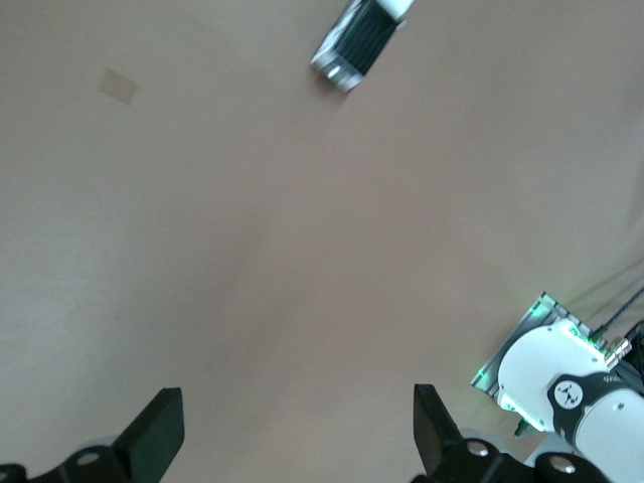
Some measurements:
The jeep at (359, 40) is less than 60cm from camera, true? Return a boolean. true
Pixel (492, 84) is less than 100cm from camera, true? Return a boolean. true
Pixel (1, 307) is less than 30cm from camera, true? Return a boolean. false
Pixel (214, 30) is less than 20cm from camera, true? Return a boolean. false
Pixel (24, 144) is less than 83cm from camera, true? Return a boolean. true
